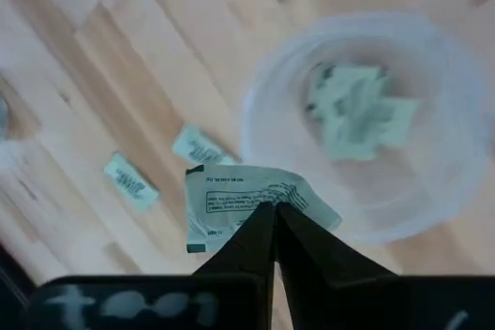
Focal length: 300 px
Input: Is pulling the green-and-white Stevia packet at (226,189) to the right in the photo a way to move it away from the green packet at (134,188)?
Output: yes
Input: If someone at the camera is told to take the leftmost of the two, which do they pick, the green-and-white Stevia packet at (226,189) or the green packet at (134,188)?
Output: the green packet
Input: If this were one lens of a stereo pair, which would show the larger disparity between left and right images: the green-and-white Stevia packet at (226,189) or the green packet at (134,188)?
Output: the green-and-white Stevia packet
